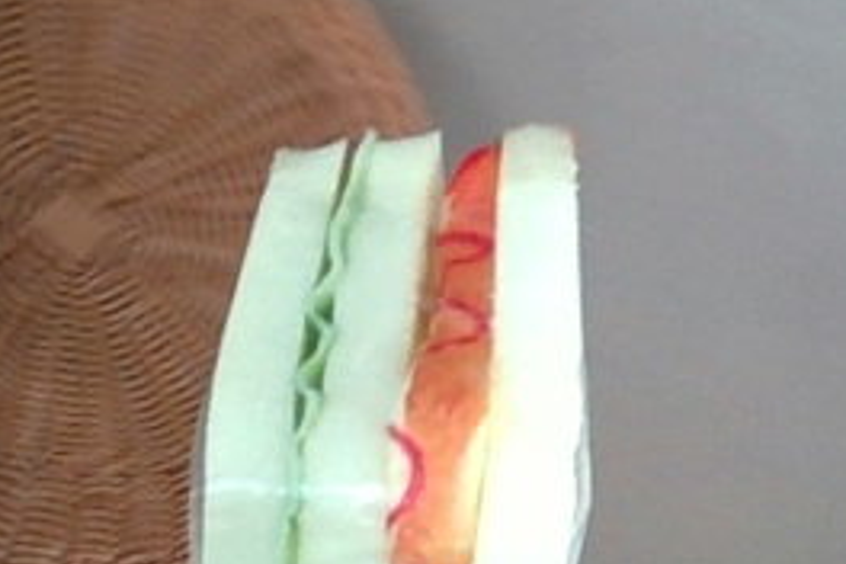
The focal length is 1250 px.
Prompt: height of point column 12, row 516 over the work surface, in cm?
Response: Roughly 3.8 centimeters.

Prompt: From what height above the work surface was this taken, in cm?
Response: Roughly 50.1 centimeters.

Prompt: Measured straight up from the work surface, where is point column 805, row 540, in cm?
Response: Roughly 0.0 centimeters.

